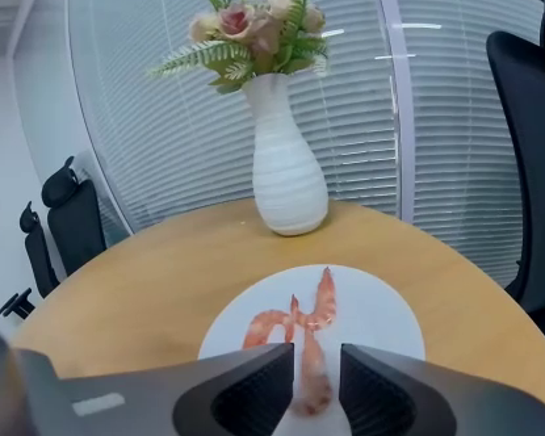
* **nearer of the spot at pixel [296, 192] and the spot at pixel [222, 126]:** spot at pixel [296, 192]
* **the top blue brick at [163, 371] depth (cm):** not in view
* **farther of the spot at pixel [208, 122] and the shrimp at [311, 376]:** spot at pixel [208, 122]
